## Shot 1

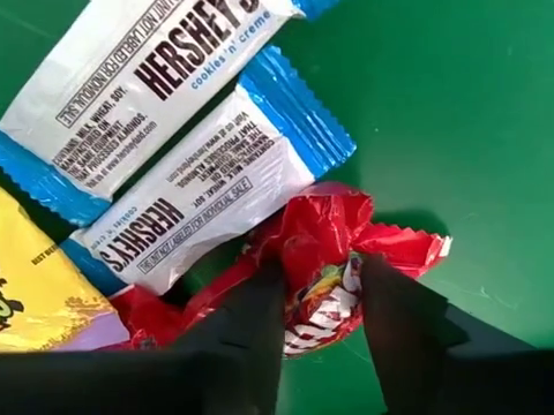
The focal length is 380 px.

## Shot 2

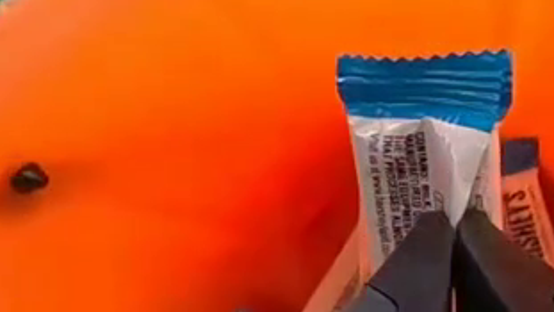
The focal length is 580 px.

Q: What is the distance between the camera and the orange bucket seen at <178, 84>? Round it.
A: approximately 0.15 m
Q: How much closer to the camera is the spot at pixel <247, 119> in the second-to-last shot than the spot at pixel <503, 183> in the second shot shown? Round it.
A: 0.08 m
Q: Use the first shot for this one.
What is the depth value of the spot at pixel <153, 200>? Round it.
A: approximately 0.10 m
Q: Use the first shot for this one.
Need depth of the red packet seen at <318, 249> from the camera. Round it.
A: approximately 0.09 m
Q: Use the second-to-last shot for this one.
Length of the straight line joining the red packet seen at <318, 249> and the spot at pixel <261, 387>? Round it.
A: approximately 0.04 m
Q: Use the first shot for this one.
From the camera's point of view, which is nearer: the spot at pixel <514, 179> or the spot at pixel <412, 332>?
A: the spot at pixel <412, 332>
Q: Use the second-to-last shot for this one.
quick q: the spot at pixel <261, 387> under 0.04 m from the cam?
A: no
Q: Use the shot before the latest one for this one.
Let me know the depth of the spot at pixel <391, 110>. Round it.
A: approximately 0.10 m
